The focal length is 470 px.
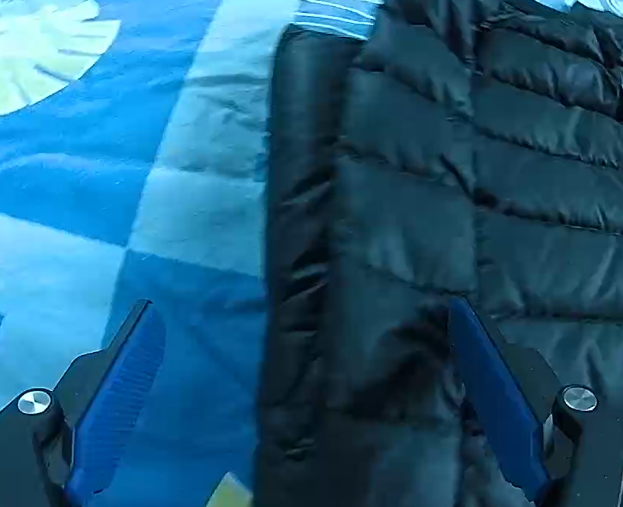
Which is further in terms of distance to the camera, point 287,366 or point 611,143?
point 611,143

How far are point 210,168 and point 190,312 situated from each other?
0.200ft

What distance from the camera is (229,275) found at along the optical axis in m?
0.17

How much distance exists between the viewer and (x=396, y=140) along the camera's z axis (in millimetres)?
143

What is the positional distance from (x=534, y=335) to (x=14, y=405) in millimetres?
140

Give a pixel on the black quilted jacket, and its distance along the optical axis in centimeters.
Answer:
(531, 163), 16.0 centimeters

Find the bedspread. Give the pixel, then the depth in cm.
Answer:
(12, 149), 17.8 cm

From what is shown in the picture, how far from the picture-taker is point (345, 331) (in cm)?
11.9

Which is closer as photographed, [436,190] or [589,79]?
[436,190]

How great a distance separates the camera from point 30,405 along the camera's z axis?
7.1 centimetres

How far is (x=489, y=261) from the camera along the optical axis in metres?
0.14

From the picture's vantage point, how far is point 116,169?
0.18 m

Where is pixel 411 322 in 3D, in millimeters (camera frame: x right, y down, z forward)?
(26, 19, 121)

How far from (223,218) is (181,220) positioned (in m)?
0.02

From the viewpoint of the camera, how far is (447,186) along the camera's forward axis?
5.59 inches

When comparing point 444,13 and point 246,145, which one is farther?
point 246,145

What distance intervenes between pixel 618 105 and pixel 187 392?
0.22m

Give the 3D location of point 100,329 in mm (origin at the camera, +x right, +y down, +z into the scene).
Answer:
(-76, 30, 155)

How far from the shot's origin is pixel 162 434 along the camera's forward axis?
146 mm
